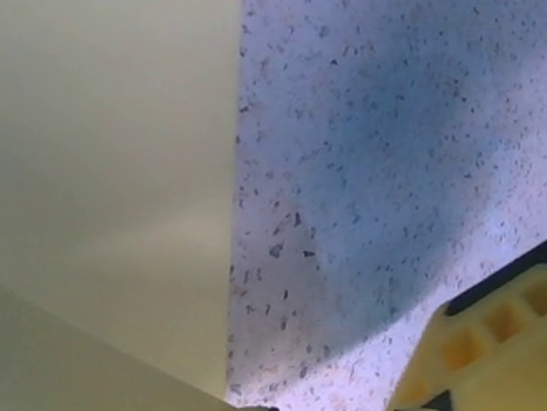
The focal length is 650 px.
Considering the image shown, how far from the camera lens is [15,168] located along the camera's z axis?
4.20 inches

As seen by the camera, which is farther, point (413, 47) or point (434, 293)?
point (434, 293)

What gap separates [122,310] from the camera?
12.4 centimetres

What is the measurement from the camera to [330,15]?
0.522 feet

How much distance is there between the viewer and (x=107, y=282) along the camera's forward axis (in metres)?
0.12

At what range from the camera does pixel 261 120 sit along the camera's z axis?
0.14m

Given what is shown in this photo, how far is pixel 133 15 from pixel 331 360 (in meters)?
0.10

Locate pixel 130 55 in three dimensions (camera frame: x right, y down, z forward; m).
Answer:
(-0.026, -0.027, 0.120)

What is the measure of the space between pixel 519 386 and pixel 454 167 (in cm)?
9.3

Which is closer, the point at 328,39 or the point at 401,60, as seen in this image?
the point at 328,39

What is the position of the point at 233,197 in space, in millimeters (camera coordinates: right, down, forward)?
(-8, -2, 142)

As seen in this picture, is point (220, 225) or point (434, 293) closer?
point (220, 225)

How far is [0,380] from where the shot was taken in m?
0.11

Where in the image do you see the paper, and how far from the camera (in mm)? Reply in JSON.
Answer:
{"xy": [14, 55], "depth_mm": 105}

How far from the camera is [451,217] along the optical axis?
216 millimetres

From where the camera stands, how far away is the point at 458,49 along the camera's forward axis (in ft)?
0.68

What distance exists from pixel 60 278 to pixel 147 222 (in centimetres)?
2.0

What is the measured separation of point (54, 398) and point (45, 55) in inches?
2.30
